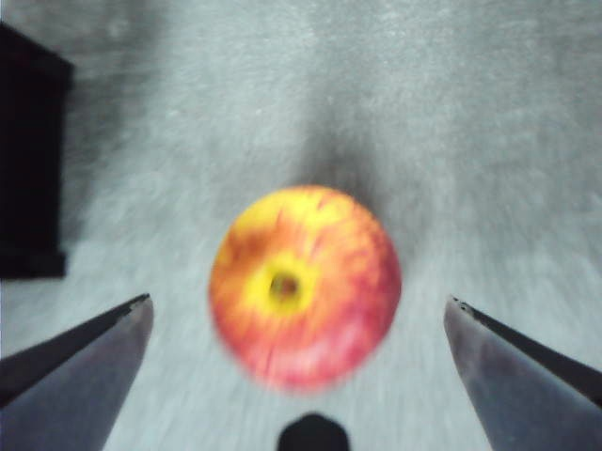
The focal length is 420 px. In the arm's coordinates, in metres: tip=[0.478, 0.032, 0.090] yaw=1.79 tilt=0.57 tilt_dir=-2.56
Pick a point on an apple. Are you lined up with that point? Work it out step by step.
Apple: at (306, 284)
Going straight down, the gripper lands at: (312, 305)
Offset right in the image ≈ -0.002 m
Offset up in the image ≈ 0.007 m
Image right, in the arm's axes = (cos(yaw), sin(yaw)) = (cos(1.79), sin(1.79)) = (-0.217, 0.976)
Image up, in the arm's axes = (-sin(yaw), cos(yaw)) = (-0.976, -0.217)
Move = offset right × image right + offset up × image up = -0.002 × (-0.217, 0.976) + 0.007 × (-0.976, -0.217) = (-0.006, -0.003) m
New position = tip + move = (0.478, 0.032) + (-0.006, -0.003) = (0.472, 0.029) m
Distance to move = √((-0.006)² + (-0.003)²) = 0.007 m
Lined up (within 0.02 m)? 0.007 < 0.02, so yes
